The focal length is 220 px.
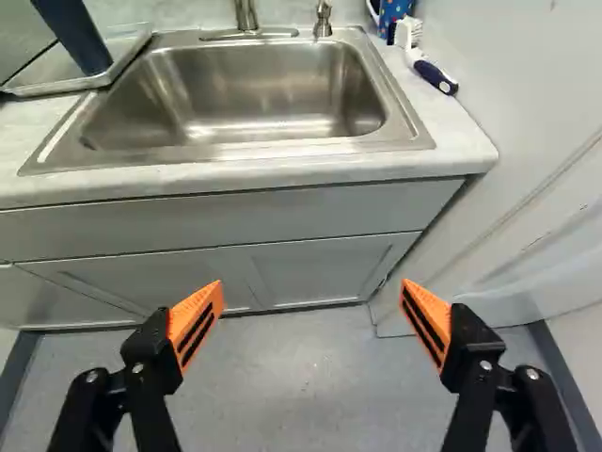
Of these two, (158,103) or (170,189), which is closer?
(170,189)

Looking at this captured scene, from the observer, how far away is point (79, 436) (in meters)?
0.077

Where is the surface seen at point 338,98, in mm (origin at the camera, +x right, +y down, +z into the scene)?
(87, -412, 680)

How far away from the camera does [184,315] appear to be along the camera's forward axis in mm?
136

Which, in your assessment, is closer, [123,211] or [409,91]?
[123,211]

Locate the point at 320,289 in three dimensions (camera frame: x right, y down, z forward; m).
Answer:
(0.039, 0.197, 0.809)

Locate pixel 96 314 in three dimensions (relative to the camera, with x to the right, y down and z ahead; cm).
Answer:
(-76.2, 28.4, 79.2)

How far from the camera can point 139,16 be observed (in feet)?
1.926

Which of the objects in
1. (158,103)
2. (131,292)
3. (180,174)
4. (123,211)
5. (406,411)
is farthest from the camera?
(406,411)

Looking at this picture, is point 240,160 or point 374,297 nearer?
point 240,160

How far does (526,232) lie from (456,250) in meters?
0.144

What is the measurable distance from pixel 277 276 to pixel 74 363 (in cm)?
101.5

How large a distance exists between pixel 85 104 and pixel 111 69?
0.100 m

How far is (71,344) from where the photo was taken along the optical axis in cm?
94.8

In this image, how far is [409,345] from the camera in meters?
0.991

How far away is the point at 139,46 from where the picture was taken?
537 mm

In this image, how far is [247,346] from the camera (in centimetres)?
97.2

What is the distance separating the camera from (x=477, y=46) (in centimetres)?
36.6

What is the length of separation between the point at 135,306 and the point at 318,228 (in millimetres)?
732

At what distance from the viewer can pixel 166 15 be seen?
0.593 metres

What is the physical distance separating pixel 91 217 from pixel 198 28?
2.003 ft

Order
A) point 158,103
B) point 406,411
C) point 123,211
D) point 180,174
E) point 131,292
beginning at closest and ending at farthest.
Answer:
point 180,174 → point 123,211 → point 158,103 → point 131,292 → point 406,411

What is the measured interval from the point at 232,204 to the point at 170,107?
45.1 centimetres
